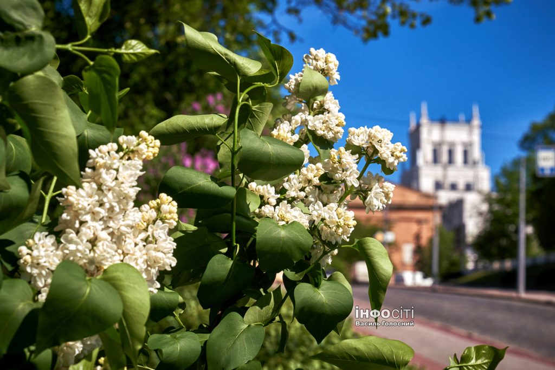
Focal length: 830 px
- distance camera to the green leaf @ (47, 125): 76 cm
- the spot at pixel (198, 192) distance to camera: 78 cm
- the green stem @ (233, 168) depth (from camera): 78 cm
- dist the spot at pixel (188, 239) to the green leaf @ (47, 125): 16 cm
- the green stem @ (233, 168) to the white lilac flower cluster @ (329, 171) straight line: 9 cm
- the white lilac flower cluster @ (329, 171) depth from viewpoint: 79 cm
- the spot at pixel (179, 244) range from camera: 78 cm
